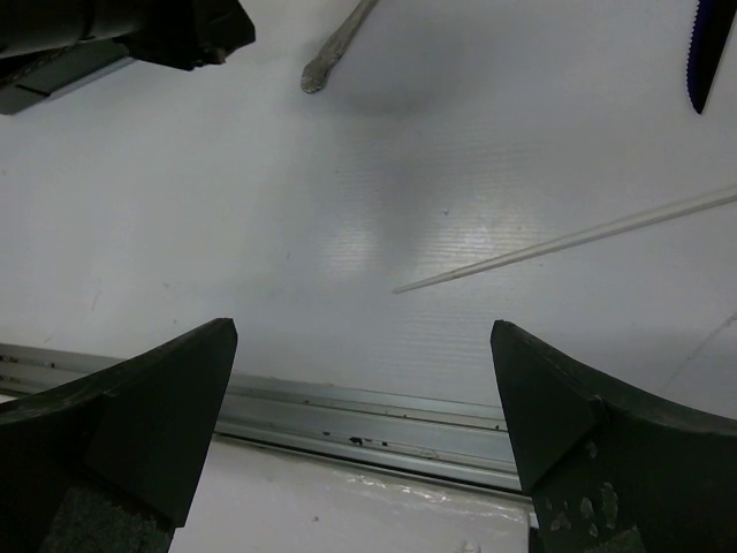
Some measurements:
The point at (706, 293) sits 25 cm from the camera.
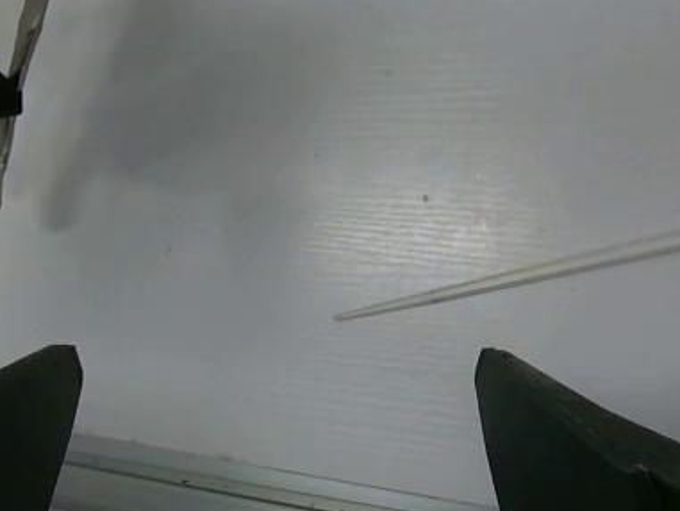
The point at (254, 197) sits 36 cm from the camera.
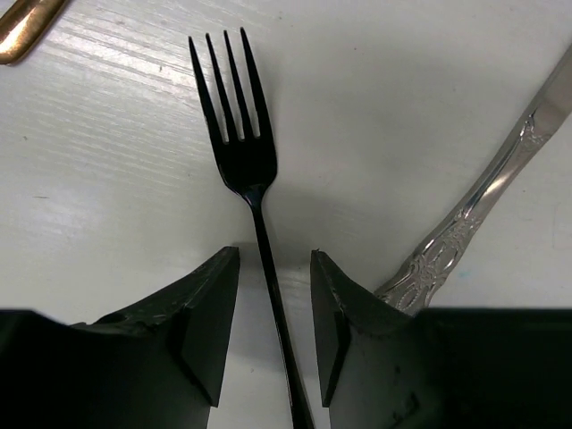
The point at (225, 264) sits 12 cm from the camera.
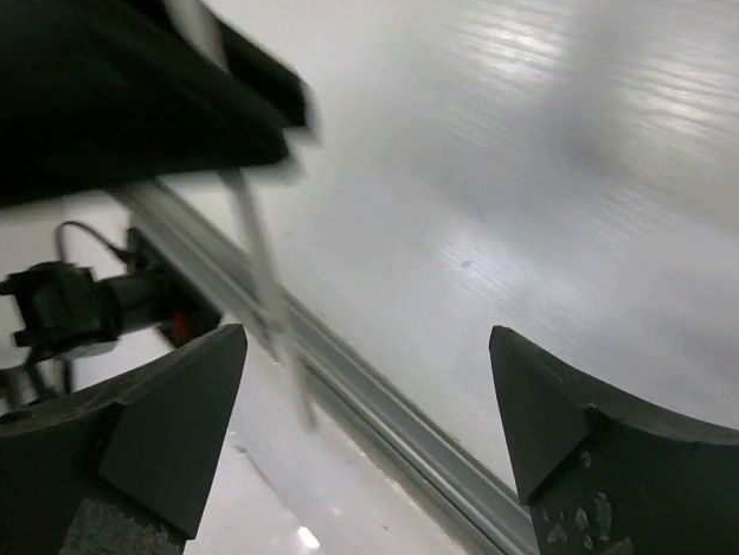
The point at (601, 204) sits 21 cm from the camera.
